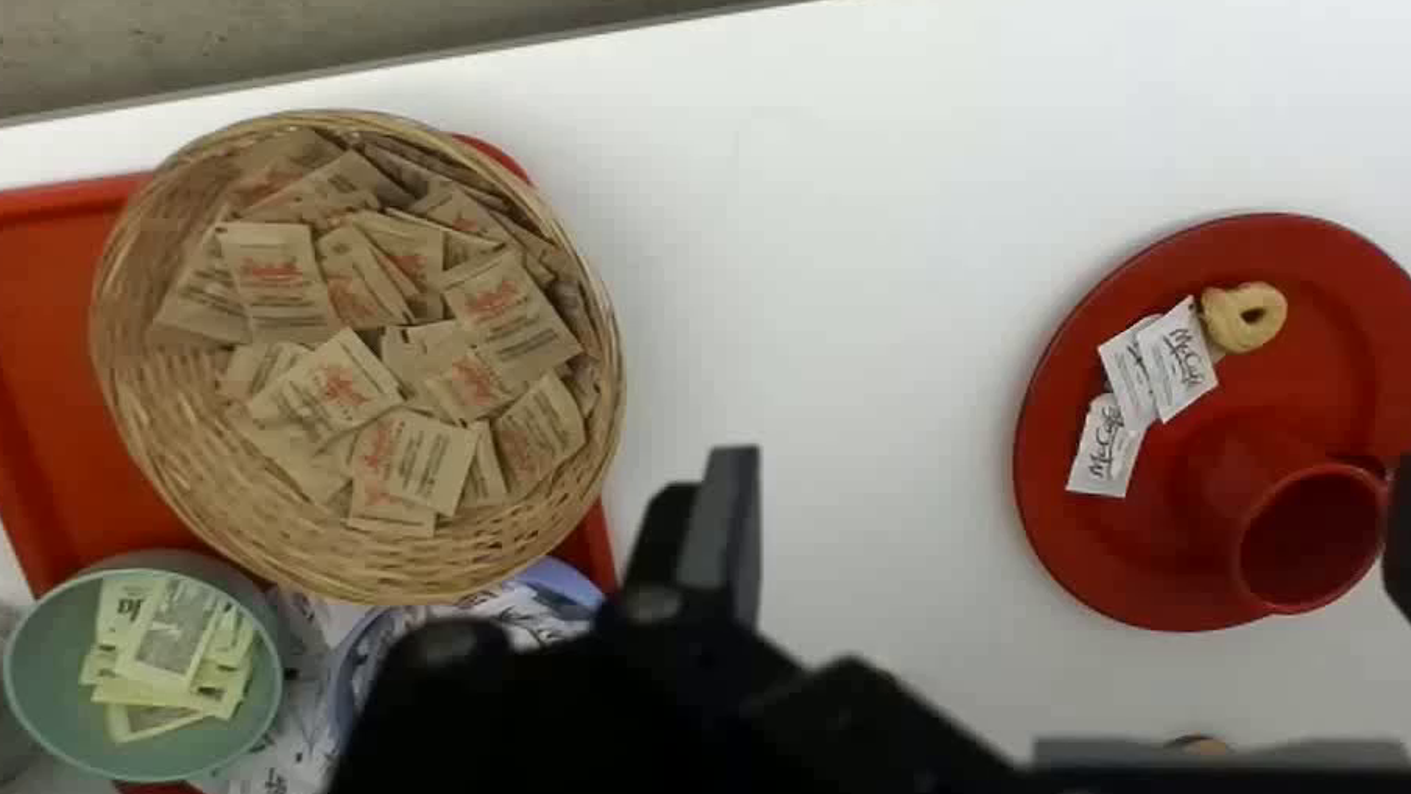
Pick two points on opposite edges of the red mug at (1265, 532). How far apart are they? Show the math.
True size ≈ 9.6 cm
Edges: (1235, 591), (1312, 445)
Size in pixels = √((1312 - 1235)² + (591 - 445)²) = 165 px
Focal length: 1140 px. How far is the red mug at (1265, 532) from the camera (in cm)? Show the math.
Depth = focal length · true size / size in pixels = 1140 · 9.6 / 165 = 66.3 cm
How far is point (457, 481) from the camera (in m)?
0.506
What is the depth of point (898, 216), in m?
0.593
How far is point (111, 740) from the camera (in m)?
0.520
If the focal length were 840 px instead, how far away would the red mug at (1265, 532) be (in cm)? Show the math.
Depth = focal length · true size / size in pixels = 840 · 9.6 / 165 = 48.9 cm
